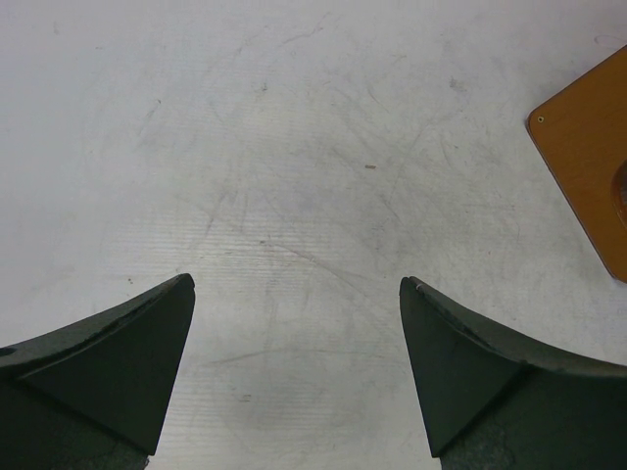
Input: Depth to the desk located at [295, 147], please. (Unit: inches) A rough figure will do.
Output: ~14 in.
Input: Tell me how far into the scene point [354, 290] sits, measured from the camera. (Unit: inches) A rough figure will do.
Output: ~13 in.
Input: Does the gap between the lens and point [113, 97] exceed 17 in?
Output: No.
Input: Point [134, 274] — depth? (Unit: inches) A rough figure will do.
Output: ~13 in.
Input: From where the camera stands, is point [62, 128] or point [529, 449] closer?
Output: Point [529, 449].
